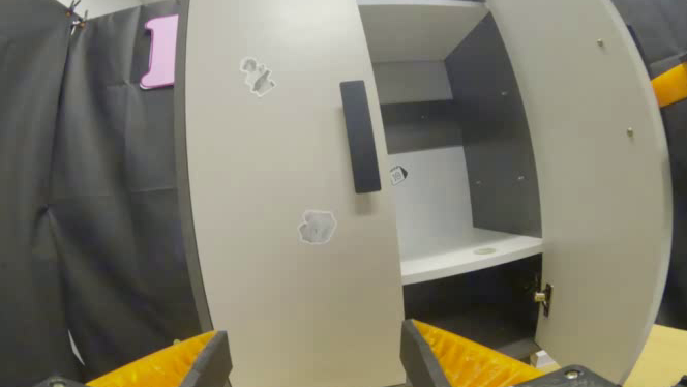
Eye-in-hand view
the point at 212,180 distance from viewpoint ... 41.0 centimeters
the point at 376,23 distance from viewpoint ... 49.7 centimeters
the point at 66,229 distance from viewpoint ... 81.3 centimeters
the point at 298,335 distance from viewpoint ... 41.6 centimeters
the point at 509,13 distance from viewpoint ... 40.0 centimeters
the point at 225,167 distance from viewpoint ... 41.1 centimeters
